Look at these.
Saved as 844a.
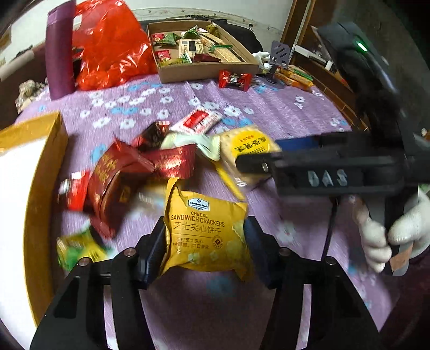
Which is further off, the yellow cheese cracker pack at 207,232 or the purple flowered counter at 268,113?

purple flowered counter

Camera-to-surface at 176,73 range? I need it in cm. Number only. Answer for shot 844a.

24.4

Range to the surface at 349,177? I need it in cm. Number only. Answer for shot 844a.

6.3

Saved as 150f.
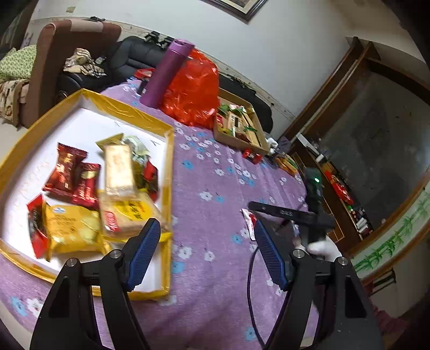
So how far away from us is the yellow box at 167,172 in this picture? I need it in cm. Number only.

25.4

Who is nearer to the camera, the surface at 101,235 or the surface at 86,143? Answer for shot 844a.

surface at 101,235

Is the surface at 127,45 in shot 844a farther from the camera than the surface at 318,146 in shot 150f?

no

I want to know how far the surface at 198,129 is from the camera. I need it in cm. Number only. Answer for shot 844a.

18.9

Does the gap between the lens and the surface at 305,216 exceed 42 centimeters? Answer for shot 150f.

no

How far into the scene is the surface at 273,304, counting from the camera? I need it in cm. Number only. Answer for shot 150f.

20.6

